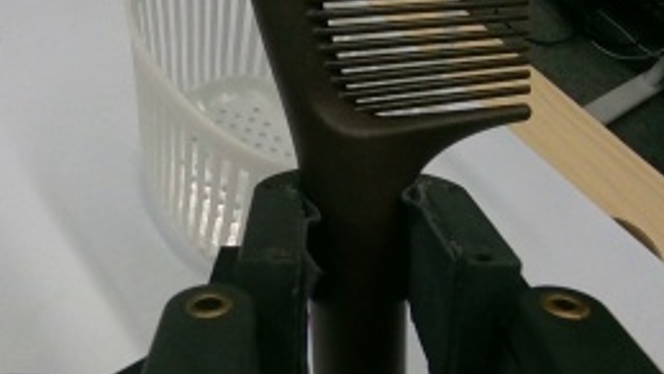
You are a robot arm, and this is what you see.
### Depth-wise, the dark comb near (383, 47) or the surface at (198, 19): which comes first? Use a full sentence.
In this photo, of the dark comb near (383, 47) and the surface at (198, 19), the one closer to the camera is the dark comb near (383, 47).

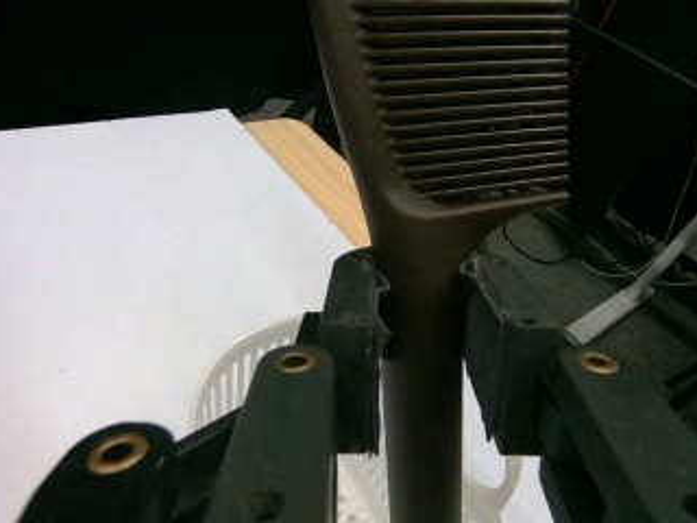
### Depth-wise, the surface at (493, 181) or the basket near (229, 382): which comes first? Use a full sentence.
In this photo, of the surface at (493, 181) and the basket near (229, 382), the one closer to the camera is the surface at (493, 181).

